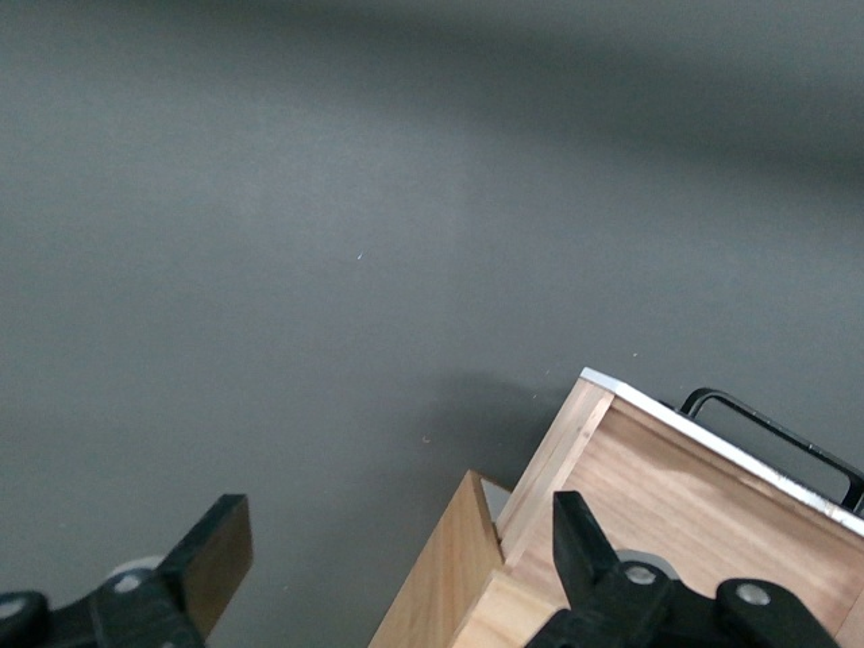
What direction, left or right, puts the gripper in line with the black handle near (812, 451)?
right

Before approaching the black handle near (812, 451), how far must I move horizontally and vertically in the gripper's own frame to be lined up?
right: 30.2 cm; down: 5.3 cm

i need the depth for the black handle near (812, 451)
40.3 cm

